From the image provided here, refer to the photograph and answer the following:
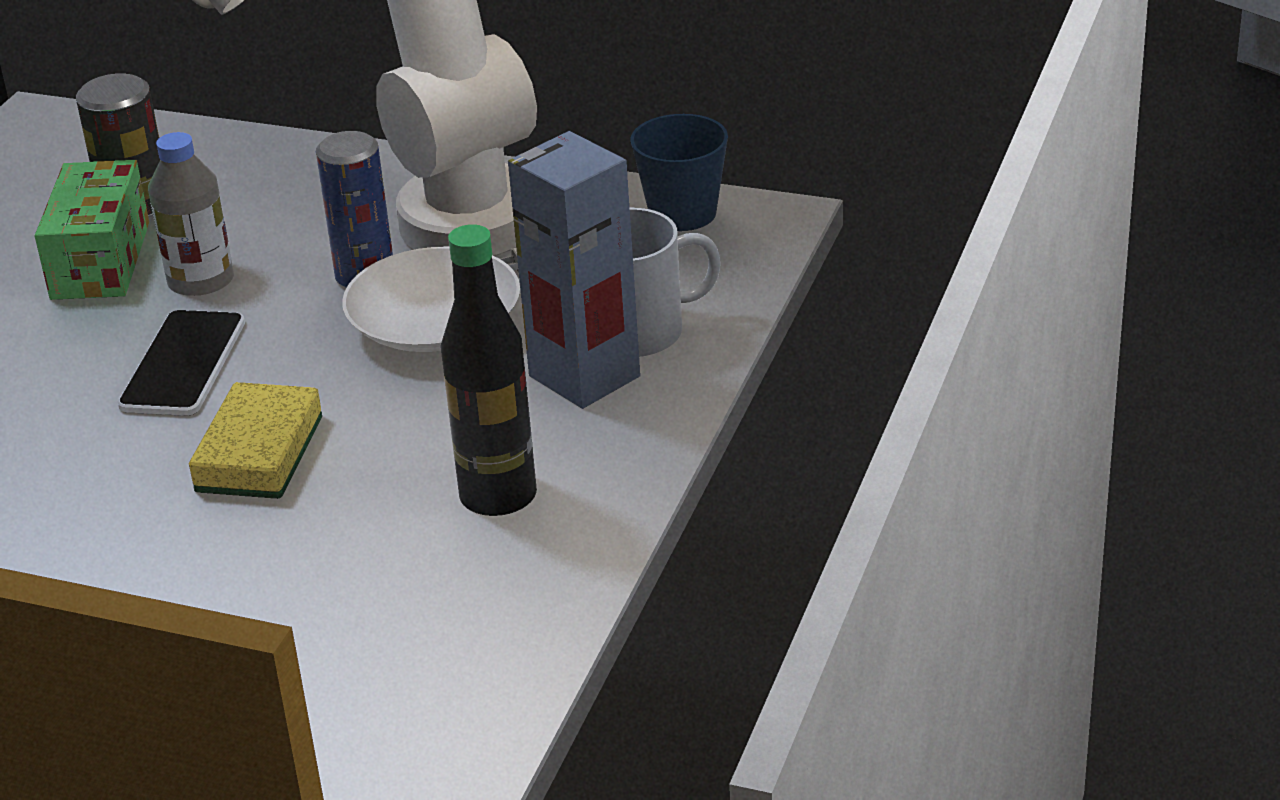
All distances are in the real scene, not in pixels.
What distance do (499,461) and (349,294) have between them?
1.014 ft

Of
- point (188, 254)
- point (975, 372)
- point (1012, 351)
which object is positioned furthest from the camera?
point (188, 254)

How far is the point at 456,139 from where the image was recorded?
200.5 cm

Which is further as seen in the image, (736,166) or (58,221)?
(736,166)

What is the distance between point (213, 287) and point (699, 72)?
6.145 feet

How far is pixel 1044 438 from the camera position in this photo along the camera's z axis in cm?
174.1

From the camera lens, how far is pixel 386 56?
391.8cm

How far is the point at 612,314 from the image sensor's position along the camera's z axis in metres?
1.86

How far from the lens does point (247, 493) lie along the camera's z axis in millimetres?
1810

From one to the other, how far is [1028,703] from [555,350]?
0.48m

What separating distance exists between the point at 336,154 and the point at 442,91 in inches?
4.20

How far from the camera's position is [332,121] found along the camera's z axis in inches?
147.40

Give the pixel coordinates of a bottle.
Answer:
[485, 385]

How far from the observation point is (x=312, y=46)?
156.00 inches

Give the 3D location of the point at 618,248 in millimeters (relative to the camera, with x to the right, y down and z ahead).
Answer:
(-17, -118, 1832)

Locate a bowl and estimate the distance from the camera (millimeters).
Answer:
(413, 298), 2022 millimeters

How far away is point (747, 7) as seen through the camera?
4.00m

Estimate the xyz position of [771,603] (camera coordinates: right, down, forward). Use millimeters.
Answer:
(153, 237, 2736)

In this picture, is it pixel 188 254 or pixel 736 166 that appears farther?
pixel 736 166
